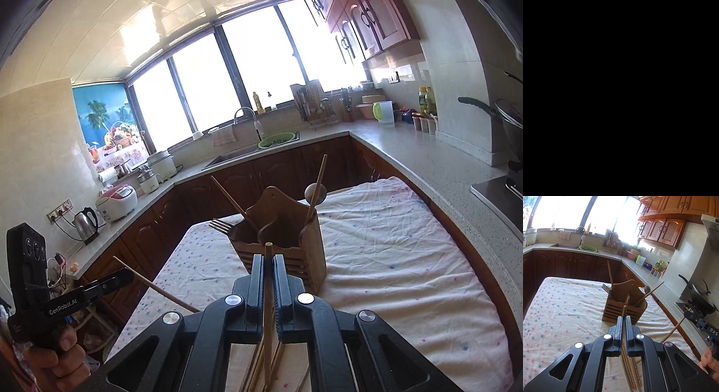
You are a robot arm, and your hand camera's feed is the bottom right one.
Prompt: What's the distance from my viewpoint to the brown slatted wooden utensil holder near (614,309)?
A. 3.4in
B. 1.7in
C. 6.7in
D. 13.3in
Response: D. 13.3in

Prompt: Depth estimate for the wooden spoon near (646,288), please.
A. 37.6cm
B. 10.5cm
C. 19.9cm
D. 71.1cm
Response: A. 37.6cm

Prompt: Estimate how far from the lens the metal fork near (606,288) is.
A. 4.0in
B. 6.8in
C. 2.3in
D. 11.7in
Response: D. 11.7in

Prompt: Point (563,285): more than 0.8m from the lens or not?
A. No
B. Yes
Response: A. No

